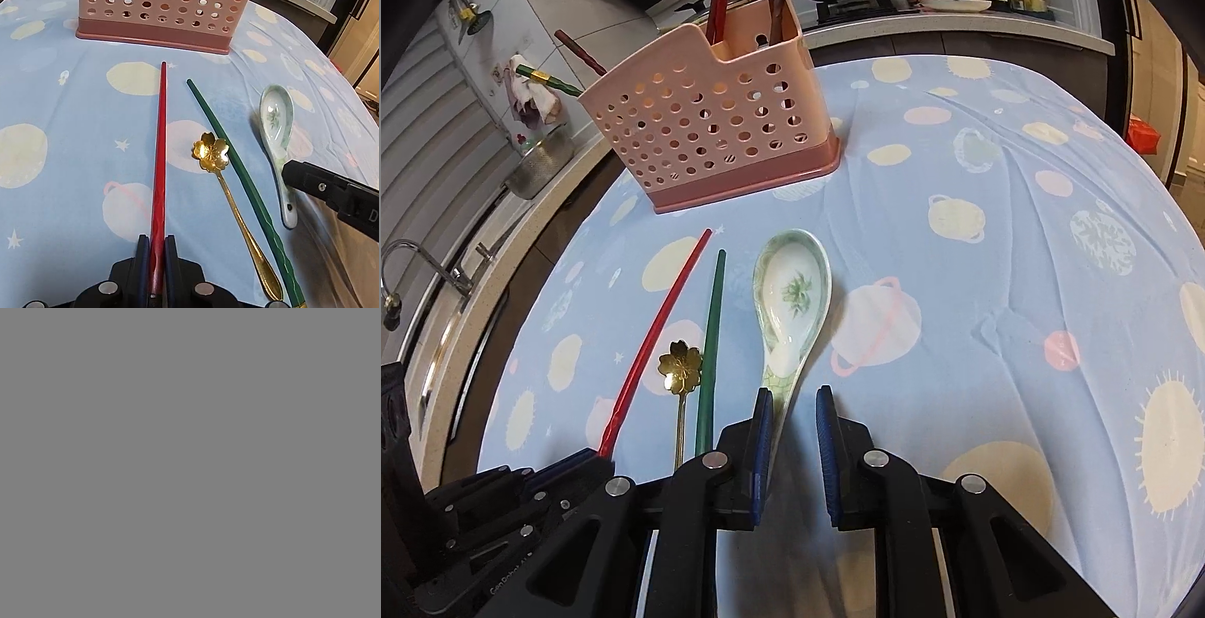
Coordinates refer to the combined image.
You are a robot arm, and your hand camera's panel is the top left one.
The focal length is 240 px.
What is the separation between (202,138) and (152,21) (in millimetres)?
154

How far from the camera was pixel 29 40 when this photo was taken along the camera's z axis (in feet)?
0.678

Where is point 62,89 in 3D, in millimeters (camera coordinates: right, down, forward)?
(-101, -55, 171)

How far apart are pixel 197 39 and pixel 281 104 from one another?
12.6cm

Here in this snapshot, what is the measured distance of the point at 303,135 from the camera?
0.737ft

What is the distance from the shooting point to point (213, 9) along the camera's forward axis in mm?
230

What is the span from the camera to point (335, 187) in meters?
0.125

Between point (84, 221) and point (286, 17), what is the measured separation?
3.432 ft

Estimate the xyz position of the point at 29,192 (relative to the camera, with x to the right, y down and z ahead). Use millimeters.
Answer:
(-93, 21, 115)

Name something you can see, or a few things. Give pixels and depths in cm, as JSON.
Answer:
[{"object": "green chopstick", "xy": [233, 164], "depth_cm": 17.2}, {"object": "gold flower spoon", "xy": [213, 153], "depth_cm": 16.7}, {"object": "red chopstick", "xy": [161, 144], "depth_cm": 16.2}, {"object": "white ceramic spoon", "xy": [274, 118], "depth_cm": 20.0}]

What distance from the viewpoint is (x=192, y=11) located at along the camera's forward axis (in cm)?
22.7

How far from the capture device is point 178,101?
196mm

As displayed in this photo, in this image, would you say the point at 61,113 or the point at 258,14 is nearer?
the point at 61,113

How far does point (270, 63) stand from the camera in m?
0.304

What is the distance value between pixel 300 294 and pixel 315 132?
0.172 meters

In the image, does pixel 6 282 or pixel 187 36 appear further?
pixel 187 36

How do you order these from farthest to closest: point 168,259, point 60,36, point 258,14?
point 258,14, point 60,36, point 168,259

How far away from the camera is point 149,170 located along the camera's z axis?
14.8 centimetres
